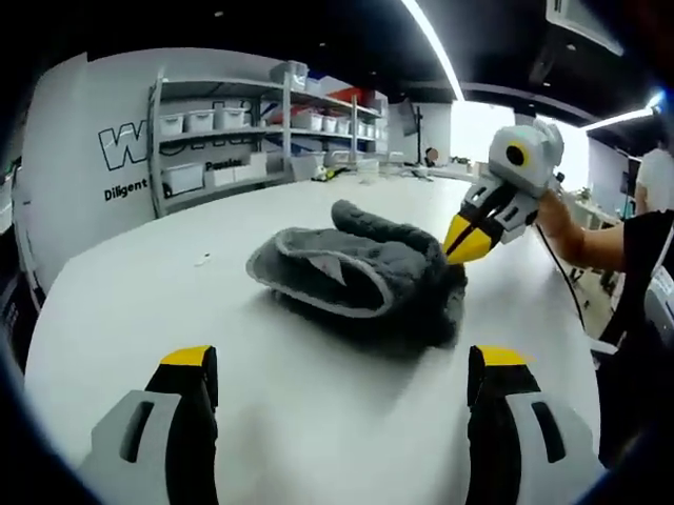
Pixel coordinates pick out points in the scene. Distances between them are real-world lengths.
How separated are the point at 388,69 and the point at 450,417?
208.29 inches

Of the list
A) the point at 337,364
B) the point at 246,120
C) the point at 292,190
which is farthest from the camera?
the point at 246,120

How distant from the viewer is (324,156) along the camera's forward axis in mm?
3132

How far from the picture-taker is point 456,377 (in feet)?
0.468

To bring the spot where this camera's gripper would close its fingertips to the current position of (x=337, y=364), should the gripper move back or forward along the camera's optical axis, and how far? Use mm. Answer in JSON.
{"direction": "forward", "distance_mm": 41}

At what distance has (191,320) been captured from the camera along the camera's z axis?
20.1 centimetres

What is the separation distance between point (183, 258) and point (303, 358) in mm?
327

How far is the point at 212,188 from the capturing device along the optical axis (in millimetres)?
1841

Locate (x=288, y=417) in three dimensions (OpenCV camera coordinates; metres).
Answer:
(-0.036, 0.114, 0.119)

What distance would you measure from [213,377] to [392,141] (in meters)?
6.450

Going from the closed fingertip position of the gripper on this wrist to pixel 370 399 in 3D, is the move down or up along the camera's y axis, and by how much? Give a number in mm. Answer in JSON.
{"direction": "down", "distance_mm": 56}

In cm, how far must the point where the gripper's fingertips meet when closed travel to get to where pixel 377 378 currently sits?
6.3

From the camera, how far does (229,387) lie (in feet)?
0.444

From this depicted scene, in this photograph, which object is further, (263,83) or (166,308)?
(263,83)

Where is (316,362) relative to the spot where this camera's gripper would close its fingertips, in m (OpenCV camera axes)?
(-0.018, 0.040, 0.043)

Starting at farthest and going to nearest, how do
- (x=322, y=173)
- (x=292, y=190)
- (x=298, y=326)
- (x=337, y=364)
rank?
(x=322, y=173) → (x=292, y=190) → (x=298, y=326) → (x=337, y=364)

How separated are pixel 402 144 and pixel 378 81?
74.71 inches

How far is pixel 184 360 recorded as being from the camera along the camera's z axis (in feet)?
0.253

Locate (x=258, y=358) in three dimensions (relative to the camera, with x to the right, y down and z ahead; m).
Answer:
(-0.071, 0.092, 0.167)

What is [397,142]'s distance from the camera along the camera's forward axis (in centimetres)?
546.5

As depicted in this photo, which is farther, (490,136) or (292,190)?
(490,136)

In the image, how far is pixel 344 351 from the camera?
7.00 inches

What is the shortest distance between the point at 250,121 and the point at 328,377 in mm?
3244

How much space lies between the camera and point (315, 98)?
8.822ft

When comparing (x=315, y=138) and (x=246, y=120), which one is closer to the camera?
(x=246, y=120)

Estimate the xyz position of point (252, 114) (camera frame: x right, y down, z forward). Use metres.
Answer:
(-1.219, -1.889, 2.464)

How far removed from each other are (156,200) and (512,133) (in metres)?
2.618
